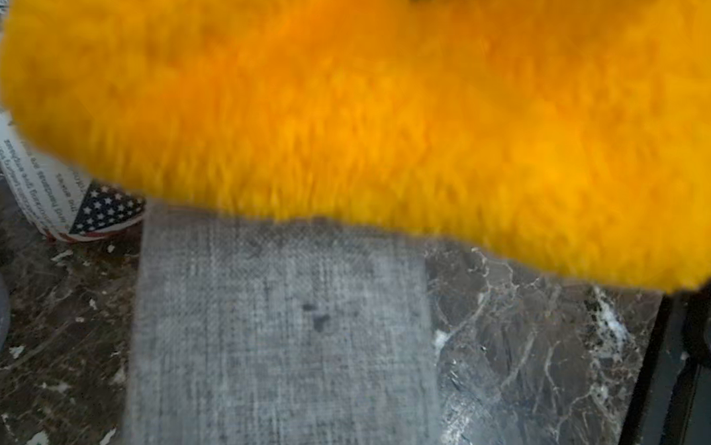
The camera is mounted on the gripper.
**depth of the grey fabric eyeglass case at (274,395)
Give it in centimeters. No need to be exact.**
It's 7 cm away.

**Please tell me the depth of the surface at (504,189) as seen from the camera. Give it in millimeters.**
79 mm, roughly.

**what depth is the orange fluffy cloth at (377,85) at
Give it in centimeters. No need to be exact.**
Looks like 7 cm.

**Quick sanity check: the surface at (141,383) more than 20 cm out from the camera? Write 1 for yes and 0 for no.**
0

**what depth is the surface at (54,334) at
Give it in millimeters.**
Close to 160 mm.

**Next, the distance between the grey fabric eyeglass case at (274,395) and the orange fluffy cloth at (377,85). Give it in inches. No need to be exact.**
About 2 in.

